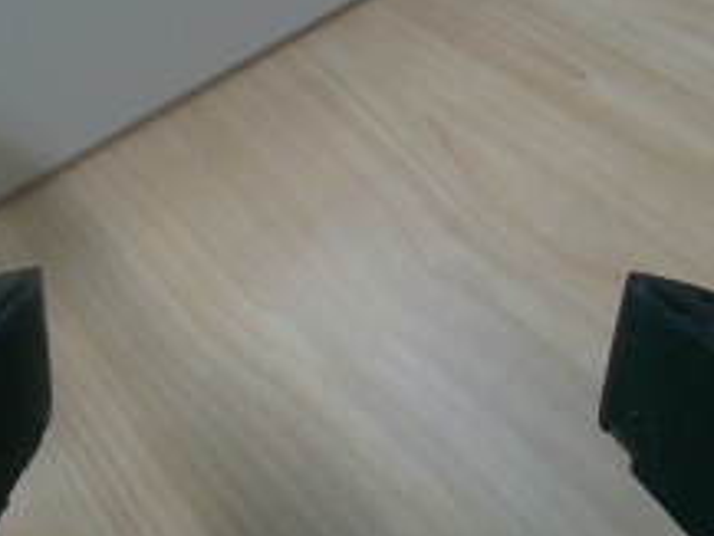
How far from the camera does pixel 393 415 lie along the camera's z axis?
206 mm

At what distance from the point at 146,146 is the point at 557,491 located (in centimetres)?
18.6

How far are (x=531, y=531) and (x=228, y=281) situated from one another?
11.6cm

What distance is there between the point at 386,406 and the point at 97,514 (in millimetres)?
86

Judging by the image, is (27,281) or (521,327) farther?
(521,327)

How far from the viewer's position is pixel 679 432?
85 millimetres

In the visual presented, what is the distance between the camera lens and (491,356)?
8.53 inches

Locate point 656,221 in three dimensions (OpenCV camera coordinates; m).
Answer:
(0.095, -0.015, 0.245)

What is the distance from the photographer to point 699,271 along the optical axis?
0.234 metres

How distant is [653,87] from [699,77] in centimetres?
1.8

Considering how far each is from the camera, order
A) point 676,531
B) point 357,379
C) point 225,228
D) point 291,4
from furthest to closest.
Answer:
1. point 291,4
2. point 225,228
3. point 357,379
4. point 676,531

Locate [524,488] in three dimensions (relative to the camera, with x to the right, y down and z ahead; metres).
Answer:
(0.043, 0.058, 0.194)

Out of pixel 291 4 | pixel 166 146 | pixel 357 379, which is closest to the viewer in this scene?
pixel 357 379

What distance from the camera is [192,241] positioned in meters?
0.243

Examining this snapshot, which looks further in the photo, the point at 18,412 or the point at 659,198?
the point at 659,198

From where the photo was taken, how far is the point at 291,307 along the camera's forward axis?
22.7 centimetres

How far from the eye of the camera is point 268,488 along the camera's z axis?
193mm

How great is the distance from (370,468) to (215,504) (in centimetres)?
4.3

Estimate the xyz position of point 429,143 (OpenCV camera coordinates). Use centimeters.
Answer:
(2.5, -4.6, 26.8)

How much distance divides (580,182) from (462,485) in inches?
4.58

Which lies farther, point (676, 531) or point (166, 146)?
point (166, 146)

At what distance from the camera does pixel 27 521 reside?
0.610 feet

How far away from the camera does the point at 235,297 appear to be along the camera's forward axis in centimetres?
22.9
